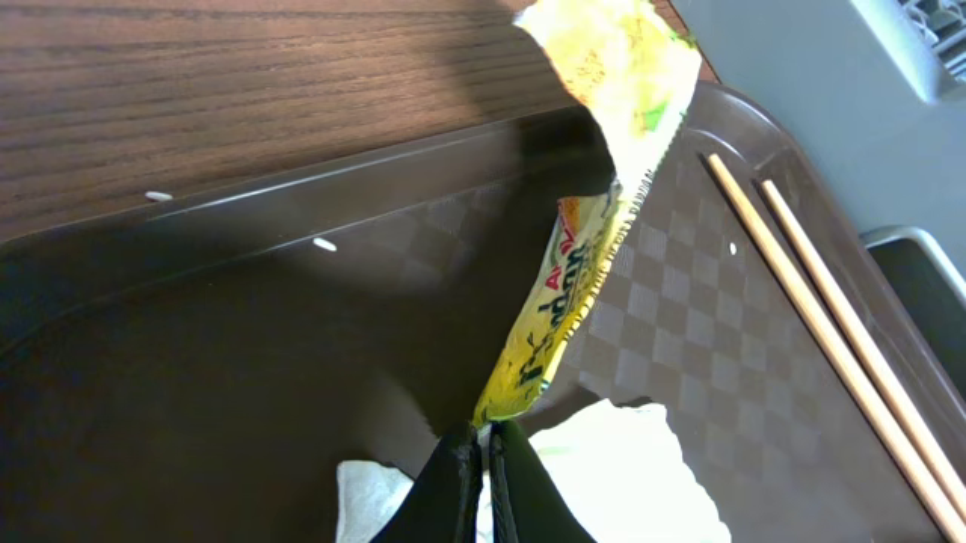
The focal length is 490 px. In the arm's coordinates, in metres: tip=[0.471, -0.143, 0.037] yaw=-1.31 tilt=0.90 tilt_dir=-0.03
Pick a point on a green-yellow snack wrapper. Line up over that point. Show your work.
Green-yellow snack wrapper: at (625, 62)
Spot straight below the gripper: (431, 453)
Offset right in the picture ≈ 0.031 m
Offset up in the picture ≈ 0.093 m
Picture right, in the arm's axes = (cos(yaw), sin(yaw)) = (cos(-1.31), sin(-1.31)) = (0.258, -0.966)
Picture up, in the arm's axes = (-sin(yaw), cos(yaw)) = (0.966, 0.258)
Move = offset right * picture right + offset up * picture up = 0.031 * (0.258, -0.966) + 0.093 * (0.966, 0.258) = (0.098, -0.006) m
Target = tip + move = (0.471, -0.143) + (0.098, -0.006) = (0.569, -0.149) m
Length of the move = sqrt(0.098^2 + (-0.006)^2) = 0.098 m
Already lined up (within 0.02 m)? 0.098 >= 0.02, so no
